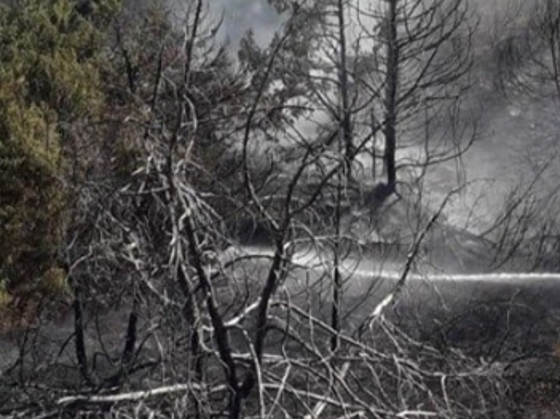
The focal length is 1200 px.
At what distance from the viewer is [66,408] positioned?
5562 mm

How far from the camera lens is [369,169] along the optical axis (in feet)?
60.1

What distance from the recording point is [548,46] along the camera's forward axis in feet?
72.5

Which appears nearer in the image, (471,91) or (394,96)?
(394,96)

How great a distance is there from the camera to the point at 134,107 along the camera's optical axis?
6.08 m

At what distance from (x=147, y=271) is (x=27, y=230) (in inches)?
265

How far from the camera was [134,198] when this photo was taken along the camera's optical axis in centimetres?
518

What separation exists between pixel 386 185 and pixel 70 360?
218 inches

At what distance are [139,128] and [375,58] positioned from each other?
35.6ft

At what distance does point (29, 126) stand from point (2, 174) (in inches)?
20.4

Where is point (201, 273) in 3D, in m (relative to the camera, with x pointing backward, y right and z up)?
(-4.66, -0.30, -0.25)

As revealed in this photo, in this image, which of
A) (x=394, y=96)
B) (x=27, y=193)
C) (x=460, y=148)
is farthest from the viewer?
(x=460, y=148)

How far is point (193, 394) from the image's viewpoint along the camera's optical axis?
15.9 ft

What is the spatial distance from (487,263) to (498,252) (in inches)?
13.9

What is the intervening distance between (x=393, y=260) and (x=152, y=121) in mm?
9189

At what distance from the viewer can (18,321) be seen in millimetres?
11943

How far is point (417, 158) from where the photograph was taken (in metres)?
18.5

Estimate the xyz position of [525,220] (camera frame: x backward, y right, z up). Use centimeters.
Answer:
(-1614, 335, -15)

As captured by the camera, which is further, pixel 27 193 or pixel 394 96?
pixel 394 96

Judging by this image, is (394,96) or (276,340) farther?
(394,96)

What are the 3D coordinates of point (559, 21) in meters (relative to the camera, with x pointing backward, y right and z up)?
(-18.92, 4.47, 3.01)

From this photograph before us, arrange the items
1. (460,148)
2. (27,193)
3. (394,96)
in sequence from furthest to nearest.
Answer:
(460,148), (394,96), (27,193)

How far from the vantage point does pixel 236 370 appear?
4.97m
